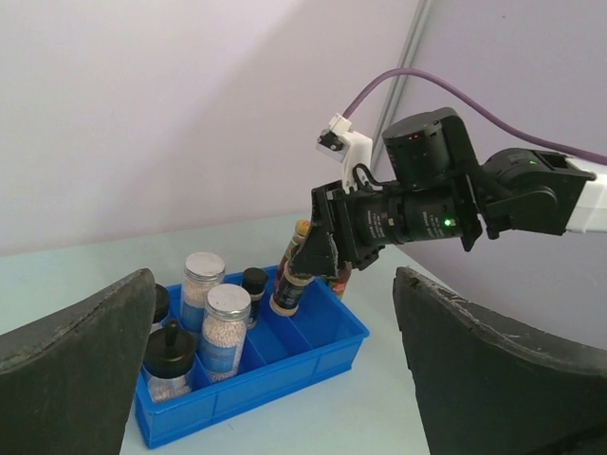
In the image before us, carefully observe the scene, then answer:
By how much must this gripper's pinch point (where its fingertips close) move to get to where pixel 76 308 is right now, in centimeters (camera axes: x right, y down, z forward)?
(-4.6, 0.2, -5.0)

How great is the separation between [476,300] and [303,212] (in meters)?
0.478

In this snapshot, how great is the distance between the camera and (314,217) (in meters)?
0.449

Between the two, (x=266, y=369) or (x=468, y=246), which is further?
(x=266, y=369)

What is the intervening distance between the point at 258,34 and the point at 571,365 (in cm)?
81.8

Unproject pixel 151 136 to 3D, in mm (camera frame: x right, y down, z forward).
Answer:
(-287, -172, 750)

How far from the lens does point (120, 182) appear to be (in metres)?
0.760

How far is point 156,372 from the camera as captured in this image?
0.465 metres

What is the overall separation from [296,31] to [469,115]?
0.434 m

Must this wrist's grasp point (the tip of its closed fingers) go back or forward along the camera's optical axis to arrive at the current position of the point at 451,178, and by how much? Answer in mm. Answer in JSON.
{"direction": "forward", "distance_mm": 222}

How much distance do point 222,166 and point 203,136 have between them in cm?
8.8

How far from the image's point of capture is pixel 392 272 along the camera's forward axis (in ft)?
3.167

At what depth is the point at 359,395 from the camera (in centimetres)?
63.4

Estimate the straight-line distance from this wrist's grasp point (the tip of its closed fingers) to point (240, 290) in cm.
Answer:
39.7

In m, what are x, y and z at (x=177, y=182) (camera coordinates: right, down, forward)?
(-0.263, -0.094, 0.834)

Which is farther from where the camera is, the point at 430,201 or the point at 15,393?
the point at 430,201

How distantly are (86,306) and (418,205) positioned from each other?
34.0 centimetres

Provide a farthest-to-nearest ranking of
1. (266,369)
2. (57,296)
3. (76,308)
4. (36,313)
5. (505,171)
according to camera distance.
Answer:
1. (57,296)
2. (36,313)
3. (266,369)
4. (505,171)
5. (76,308)

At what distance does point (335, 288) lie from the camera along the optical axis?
741 mm

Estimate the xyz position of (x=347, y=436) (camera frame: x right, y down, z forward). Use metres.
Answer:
(0.061, 0.292, 0.569)

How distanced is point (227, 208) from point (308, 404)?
50.5 cm

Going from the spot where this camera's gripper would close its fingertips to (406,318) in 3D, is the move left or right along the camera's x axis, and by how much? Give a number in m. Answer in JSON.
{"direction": "right", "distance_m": 0.045}

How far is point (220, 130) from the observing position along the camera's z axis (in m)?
0.833

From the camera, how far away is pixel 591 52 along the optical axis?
75.9 centimetres

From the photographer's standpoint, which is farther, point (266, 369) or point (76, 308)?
point (266, 369)

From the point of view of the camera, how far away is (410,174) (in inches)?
14.70

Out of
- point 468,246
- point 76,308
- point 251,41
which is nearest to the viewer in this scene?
point 76,308
